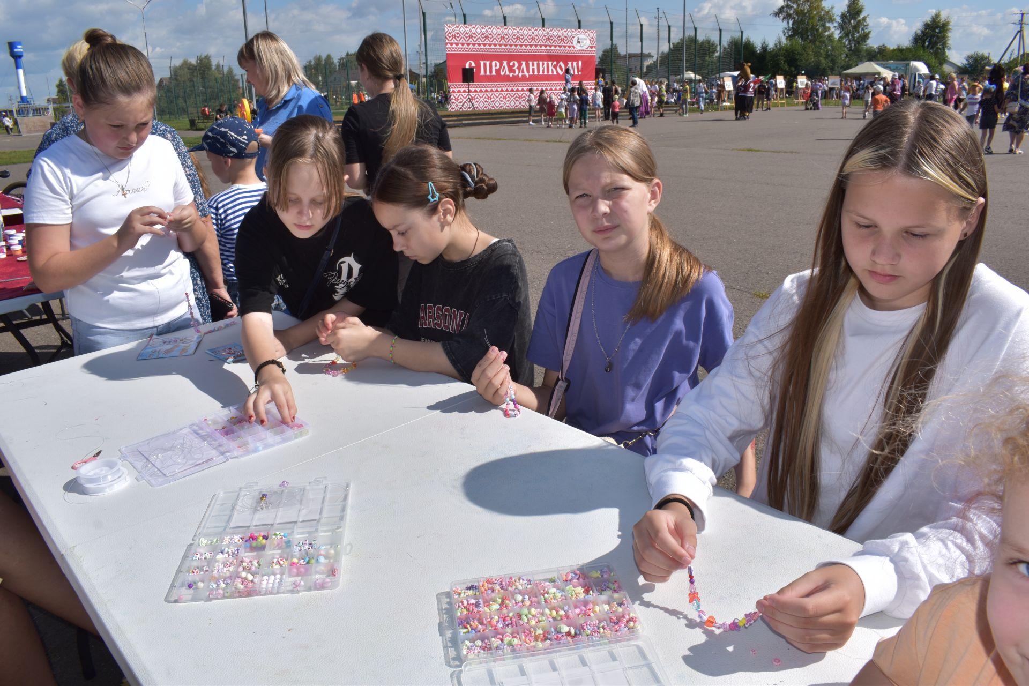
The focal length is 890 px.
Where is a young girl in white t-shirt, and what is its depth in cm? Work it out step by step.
Position in the image: (114, 208)
Opposite edges: (105, 32), (117, 343)
Size in pixels = sqrt((117 - 105)**2 + (343 - 32)**2) = 311 px
Actual size ~ 62.9 cm
Depth = focal length * actual size / size in pixels = 890 * 62.9 / 311 = 180.0 cm
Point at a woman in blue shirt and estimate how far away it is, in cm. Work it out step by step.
Position in the image: (619, 308)
Opposite edges: (619, 444), (623, 129)
Size in pixels = sqrt((623 - 619)**2 + (444 - 129)**2) = 315 px
Actual size ~ 57.0 cm
Depth = focal length * actual size / size in pixels = 890 * 57.0 / 315 = 161.0 cm
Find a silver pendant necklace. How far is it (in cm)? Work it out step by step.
Position in the image: (595, 322)
Opposite edges: (593, 263), (610, 370)
Size in pixels = sqrt((610 - 593)**2 + (370 - 263)**2) = 108 px
Actual size ~ 20.3 cm
Depth = focal length * actual size / size in pixels = 890 * 20.3 / 108 = 167.3 cm
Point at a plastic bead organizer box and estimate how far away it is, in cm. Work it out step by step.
Position in the image: (266, 542)
Opposite edges: (173, 579), (346, 513)
Size in pixels = sqrt((346 - 173)**2 + (579 - 513)**2) = 185 px
Actual size ~ 22.8 cm
Depth = focal length * actual size / size in pixels = 890 * 22.8 / 185 = 109.7 cm
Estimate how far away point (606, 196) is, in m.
1.570
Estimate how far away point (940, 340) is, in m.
1.167
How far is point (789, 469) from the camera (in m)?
1.284
